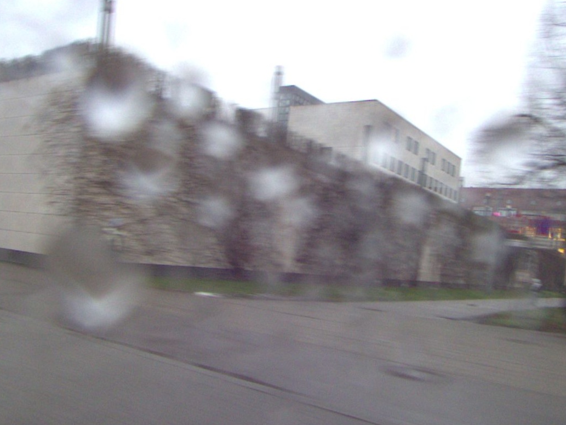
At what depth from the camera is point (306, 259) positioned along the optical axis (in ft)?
85.1

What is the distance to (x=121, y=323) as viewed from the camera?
8133 mm

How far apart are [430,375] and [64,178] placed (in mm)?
13280

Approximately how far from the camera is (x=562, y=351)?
9839 millimetres

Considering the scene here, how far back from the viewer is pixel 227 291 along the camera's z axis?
600 inches

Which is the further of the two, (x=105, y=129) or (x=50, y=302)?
(x=105, y=129)

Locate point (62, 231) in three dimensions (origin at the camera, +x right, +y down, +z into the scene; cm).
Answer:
(-659, 55, 1619)

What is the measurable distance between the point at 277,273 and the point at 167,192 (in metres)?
7.36

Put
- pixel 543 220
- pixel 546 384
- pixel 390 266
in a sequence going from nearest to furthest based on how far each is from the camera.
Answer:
pixel 546 384 → pixel 543 220 → pixel 390 266

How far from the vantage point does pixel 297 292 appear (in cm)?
1860

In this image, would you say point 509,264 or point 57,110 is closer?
point 57,110

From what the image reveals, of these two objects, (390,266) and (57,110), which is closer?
(57,110)

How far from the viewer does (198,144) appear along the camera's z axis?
64.9ft

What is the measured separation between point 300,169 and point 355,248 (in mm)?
6853

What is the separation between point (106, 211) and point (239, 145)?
671cm

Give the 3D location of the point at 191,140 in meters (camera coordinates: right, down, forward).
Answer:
(-3.24, -2.45, 19.54)

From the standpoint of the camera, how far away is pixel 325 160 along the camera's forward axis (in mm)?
28789

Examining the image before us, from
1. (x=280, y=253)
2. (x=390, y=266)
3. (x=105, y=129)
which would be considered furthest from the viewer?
(x=390, y=266)

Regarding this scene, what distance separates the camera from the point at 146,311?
9544 millimetres

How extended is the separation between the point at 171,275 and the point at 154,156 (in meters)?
3.98

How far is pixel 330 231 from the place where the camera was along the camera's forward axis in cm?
2775

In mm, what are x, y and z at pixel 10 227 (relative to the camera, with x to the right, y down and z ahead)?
(-8986, 478, 17889)

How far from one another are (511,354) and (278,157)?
654 inches
